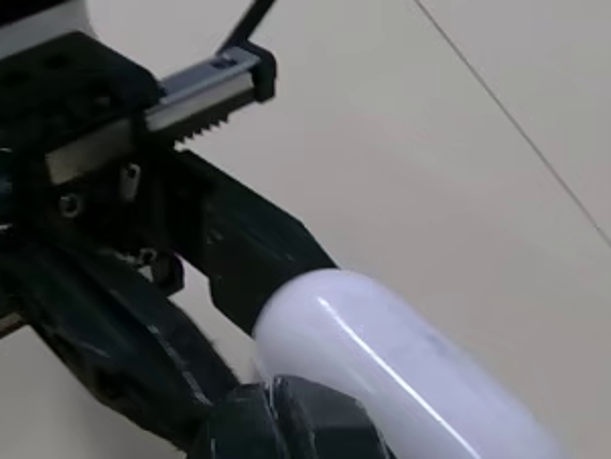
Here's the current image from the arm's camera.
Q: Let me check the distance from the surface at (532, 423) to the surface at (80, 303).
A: 7.8 centimeters
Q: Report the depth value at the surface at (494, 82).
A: 43.9 centimeters
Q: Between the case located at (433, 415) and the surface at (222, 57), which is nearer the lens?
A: the case located at (433, 415)
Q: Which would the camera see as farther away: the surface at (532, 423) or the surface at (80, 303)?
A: the surface at (80, 303)
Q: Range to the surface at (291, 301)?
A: 12.0 centimeters
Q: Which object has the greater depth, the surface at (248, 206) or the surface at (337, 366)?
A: the surface at (248, 206)
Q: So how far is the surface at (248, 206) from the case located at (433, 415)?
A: 7.6 centimeters
